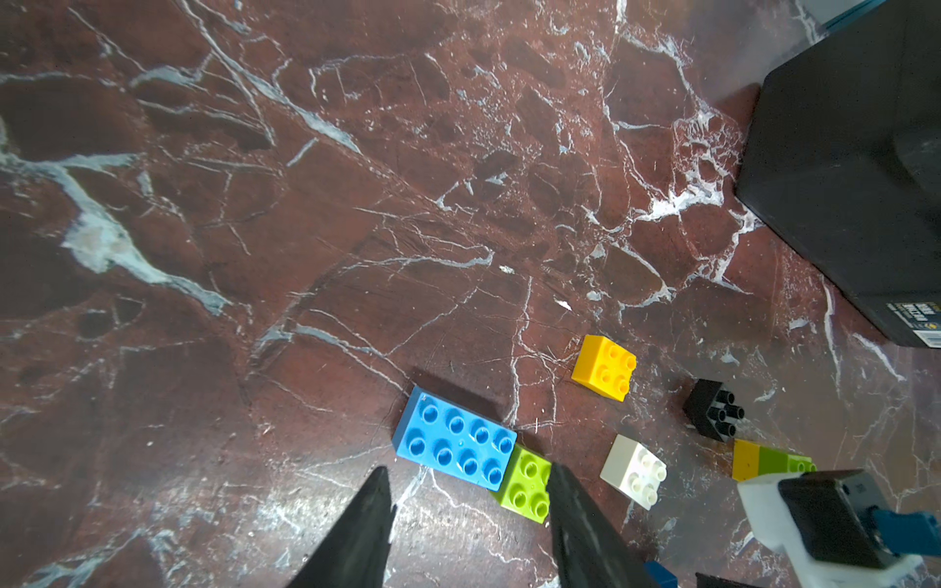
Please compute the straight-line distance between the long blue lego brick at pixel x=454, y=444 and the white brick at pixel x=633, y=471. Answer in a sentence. From the long blue lego brick at pixel x=454, y=444 to the white brick at pixel x=633, y=471 it is 5 in.
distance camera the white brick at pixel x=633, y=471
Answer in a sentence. The distance from the camera to the white brick at pixel x=633, y=471 comes out to 9 in.
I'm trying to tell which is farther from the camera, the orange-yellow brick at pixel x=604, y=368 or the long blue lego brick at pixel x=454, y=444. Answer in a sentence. Measured from the camera, the farther of the orange-yellow brick at pixel x=604, y=368 and the long blue lego brick at pixel x=454, y=444 is the orange-yellow brick.
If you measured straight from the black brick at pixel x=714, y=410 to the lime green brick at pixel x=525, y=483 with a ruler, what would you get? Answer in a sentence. The straight-line distance between the black brick at pixel x=714, y=410 and the lime green brick at pixel x=525, y=483 is 7 in.
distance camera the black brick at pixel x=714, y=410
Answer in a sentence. In camera coordinates, the black brick at pixel x=714, y=410 has a depth of 10 in.
